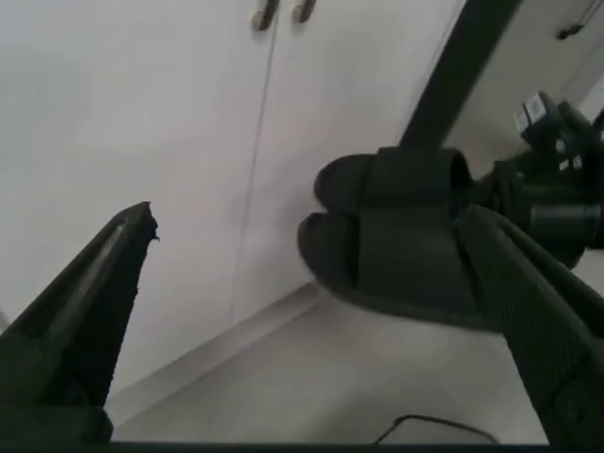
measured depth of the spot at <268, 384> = 73 centimeters
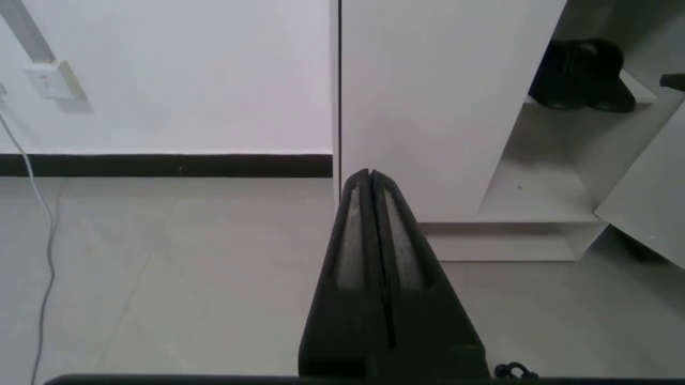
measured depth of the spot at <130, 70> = 64 centimeters
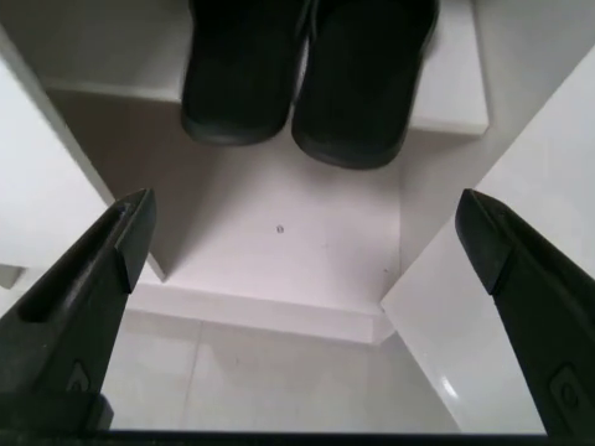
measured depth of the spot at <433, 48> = 28 centimeters
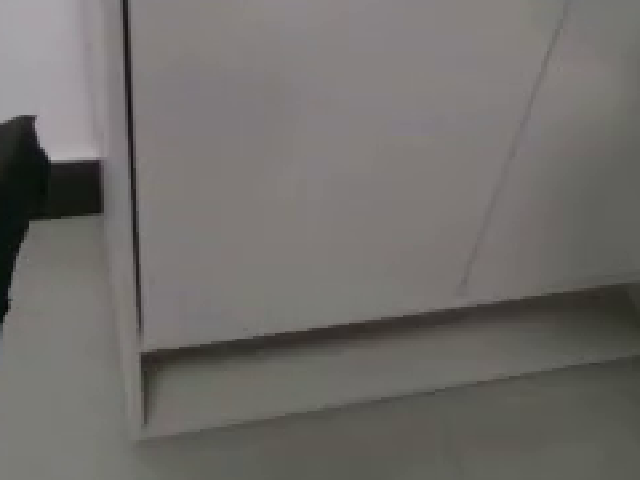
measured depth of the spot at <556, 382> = 76 centimeters
